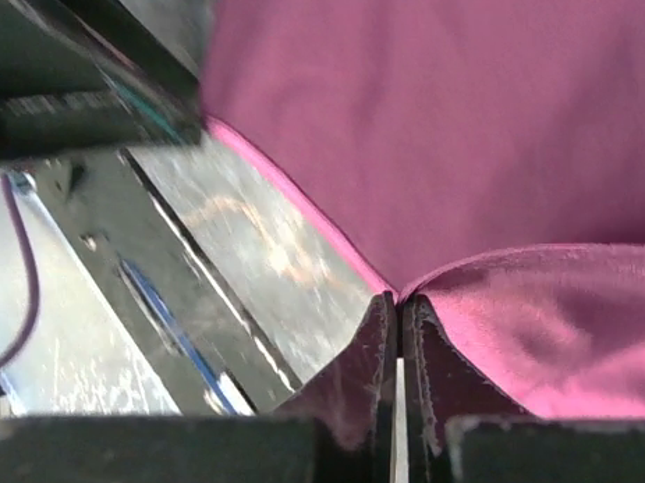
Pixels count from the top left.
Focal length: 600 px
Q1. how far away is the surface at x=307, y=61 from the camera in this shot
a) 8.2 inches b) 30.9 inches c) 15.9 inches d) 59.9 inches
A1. a

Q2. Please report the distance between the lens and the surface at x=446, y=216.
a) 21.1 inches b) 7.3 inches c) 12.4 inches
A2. b

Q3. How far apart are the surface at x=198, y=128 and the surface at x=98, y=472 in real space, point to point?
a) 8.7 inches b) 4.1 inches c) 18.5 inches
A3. a

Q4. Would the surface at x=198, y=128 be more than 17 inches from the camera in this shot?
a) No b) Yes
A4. a

